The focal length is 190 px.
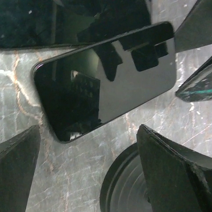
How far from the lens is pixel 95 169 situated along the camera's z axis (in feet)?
0.622

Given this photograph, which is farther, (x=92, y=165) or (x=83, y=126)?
(x=92, y=165)

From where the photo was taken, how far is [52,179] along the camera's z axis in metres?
0.165

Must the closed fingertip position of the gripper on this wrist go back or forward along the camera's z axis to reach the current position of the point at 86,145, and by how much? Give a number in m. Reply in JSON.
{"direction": "forward", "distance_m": 0.030}

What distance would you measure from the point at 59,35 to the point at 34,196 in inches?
5.28

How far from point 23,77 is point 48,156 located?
69 millimetres

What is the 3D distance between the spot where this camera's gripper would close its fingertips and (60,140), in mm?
27

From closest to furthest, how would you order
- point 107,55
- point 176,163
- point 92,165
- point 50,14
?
point 176,163 → point 50,14 → point 107,55 → point 92,165

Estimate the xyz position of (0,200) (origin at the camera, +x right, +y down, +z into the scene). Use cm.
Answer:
(-4.7, 4.2, 8.0)

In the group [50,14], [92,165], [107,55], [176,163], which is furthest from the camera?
[92,165]

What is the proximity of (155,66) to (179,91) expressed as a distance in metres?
0.057

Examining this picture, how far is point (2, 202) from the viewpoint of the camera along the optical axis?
81mm

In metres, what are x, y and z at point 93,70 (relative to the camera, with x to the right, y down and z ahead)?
(-0.010, -0.030, 0.157)

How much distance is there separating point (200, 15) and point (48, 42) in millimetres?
145

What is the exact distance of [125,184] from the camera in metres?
0.192

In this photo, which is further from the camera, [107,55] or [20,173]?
[107,55]

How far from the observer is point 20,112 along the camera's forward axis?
0.141m

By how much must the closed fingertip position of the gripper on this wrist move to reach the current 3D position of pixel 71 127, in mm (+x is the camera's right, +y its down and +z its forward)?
(-15, 0, 10)

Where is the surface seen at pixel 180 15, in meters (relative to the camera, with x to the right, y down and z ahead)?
(0.082, -0.101, 0.219)

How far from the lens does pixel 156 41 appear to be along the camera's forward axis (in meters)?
0.188

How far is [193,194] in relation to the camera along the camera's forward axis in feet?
0.235

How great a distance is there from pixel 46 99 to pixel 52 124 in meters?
0.022

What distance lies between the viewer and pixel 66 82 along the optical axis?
0.479 feet

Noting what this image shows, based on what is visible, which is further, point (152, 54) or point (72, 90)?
point (152, 54)

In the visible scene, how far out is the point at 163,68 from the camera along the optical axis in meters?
0.201

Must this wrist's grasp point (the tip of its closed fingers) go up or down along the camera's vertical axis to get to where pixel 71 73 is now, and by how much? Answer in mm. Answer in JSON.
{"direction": "up", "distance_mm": 42}

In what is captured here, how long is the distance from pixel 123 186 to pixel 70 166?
2.29 inches
